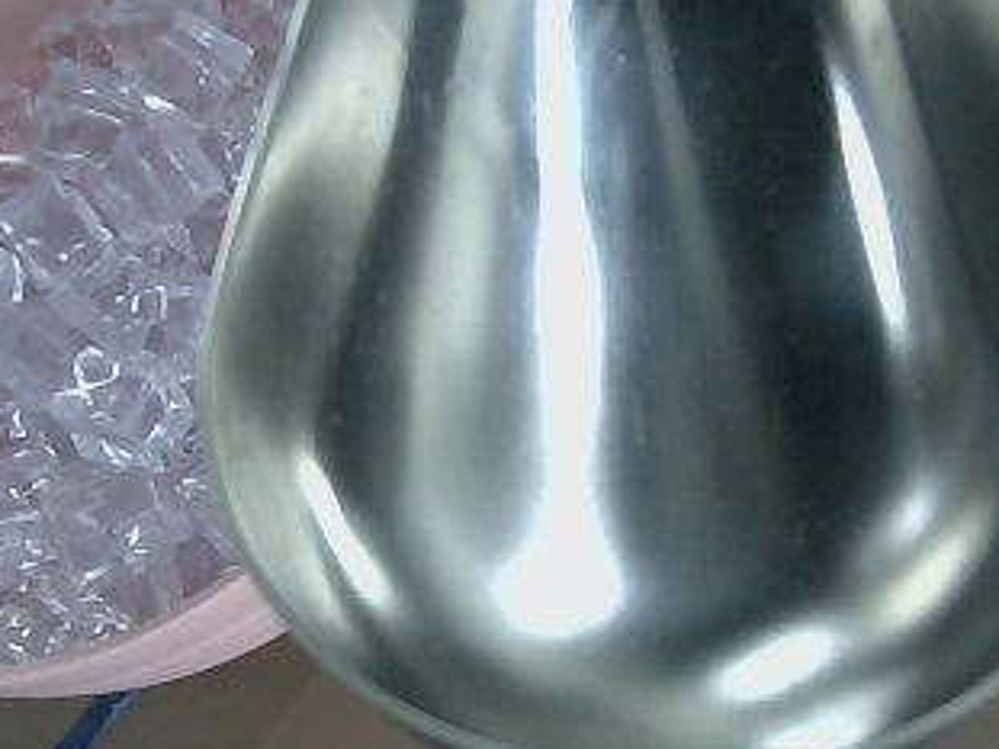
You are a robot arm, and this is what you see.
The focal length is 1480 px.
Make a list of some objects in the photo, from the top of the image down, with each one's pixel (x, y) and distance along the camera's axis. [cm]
clear ice cube: [197, 65]; 36.5 cm
clear ice cube: [81, 107]; 37.4 cm

